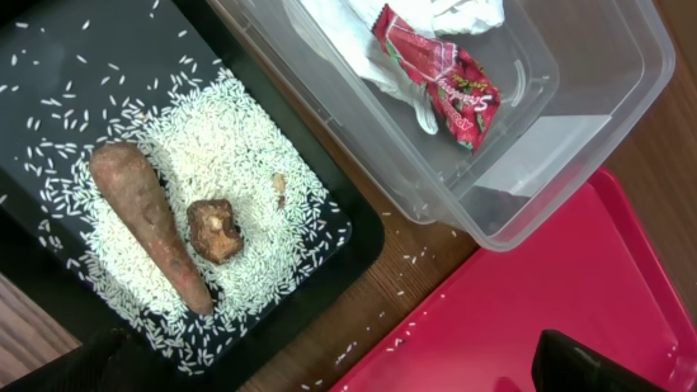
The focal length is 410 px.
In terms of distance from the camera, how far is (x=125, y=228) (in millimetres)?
267

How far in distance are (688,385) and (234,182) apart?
508mm

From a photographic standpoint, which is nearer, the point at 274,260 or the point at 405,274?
the point at 274,260

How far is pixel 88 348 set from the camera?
7.8 cm

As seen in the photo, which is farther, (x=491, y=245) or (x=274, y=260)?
(x=274, y=260)

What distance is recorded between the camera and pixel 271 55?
28.7 centimetres

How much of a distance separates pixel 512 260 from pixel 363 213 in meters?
0.16

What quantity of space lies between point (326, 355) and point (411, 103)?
0.682 ft

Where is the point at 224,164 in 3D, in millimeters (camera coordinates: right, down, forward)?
(-86, -22, 284)

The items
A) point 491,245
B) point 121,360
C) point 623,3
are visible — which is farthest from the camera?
point 623,3

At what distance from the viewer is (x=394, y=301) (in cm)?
33.9

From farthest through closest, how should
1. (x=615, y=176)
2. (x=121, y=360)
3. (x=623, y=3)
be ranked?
1. (x=615, y=176)
2. (x=623, y=3)
3. (x=121, y=360)

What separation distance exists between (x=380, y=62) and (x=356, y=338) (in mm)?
213

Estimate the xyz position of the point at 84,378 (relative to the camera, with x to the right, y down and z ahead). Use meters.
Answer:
(-0.049, 0.034, 0.073)

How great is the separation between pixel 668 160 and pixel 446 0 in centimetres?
30.0

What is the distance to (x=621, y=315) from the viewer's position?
0.42m

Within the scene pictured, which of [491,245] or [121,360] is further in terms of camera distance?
[491,245]

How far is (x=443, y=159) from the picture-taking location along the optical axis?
335mm

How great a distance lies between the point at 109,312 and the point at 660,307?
51.5cm

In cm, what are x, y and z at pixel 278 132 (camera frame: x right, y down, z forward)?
(-5.0, -4.5, 29.5)

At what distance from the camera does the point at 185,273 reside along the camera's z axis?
0.27 metres

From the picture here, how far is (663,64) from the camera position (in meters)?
0.27

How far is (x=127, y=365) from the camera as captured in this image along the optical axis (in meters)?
0.09
